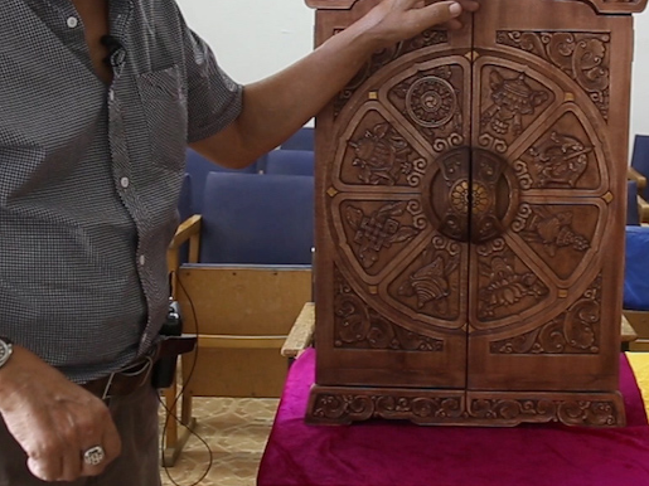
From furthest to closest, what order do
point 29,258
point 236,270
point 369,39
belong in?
1. point 236,270
2. point 369,39
3. point 29,258

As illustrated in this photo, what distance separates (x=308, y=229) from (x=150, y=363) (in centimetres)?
215

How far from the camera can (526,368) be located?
1573 millimetres

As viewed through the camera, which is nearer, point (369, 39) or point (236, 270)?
point (369, 39)

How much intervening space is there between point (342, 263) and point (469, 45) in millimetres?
401

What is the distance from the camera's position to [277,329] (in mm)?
3121

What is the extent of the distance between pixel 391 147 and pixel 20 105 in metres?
0.64

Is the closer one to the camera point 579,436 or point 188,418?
point 579,436

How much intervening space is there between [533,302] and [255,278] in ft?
5.38

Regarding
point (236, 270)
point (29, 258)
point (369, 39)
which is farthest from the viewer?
point (236, 270)

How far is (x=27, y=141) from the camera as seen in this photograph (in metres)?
1.06

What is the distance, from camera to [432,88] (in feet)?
4.97

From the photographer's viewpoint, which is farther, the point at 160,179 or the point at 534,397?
the point at 534,397

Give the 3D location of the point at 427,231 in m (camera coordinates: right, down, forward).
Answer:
(0.17, -0.02, 1.56)

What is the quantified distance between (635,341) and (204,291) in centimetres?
147

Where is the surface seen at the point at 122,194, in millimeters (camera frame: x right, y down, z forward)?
(-226, -57, 1158)

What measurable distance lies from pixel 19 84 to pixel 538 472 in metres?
0.88

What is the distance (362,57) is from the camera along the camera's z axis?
1486mm

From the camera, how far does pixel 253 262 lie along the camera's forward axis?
11.2ft

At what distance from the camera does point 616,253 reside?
1.53m

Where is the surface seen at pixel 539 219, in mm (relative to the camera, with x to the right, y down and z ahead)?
(342, -36, 1527)

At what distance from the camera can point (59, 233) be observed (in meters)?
1.11

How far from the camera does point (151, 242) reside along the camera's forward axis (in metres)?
1.22
